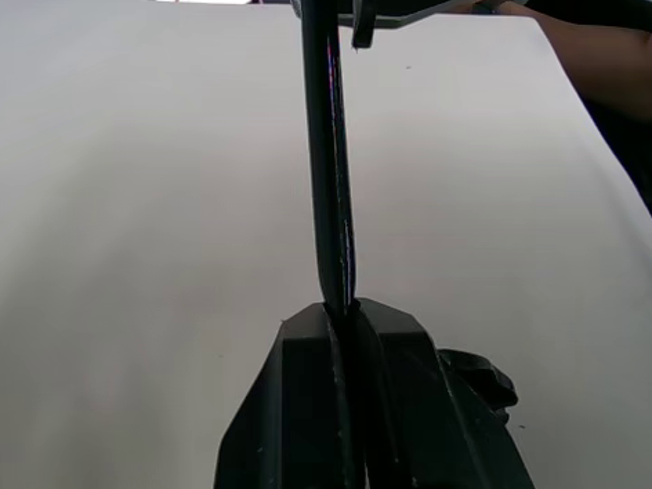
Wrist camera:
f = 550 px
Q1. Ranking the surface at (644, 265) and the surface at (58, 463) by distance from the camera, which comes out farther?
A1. Probably the surface at (644, 265).

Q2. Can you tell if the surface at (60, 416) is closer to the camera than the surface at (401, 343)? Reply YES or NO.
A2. NO.

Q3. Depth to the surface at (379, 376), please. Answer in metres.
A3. Its depth is about 0.072m.

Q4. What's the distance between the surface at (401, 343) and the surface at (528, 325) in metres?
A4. It's about 0.159m.

